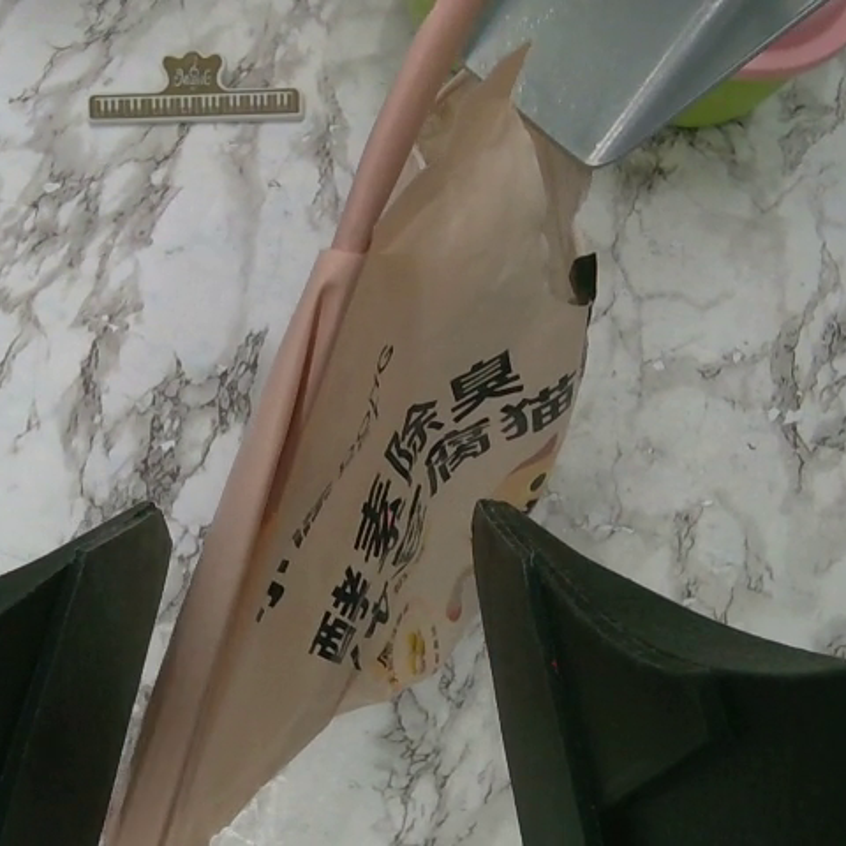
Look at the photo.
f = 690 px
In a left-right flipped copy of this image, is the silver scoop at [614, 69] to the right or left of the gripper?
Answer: left
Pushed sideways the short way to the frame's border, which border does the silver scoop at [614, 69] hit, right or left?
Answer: right
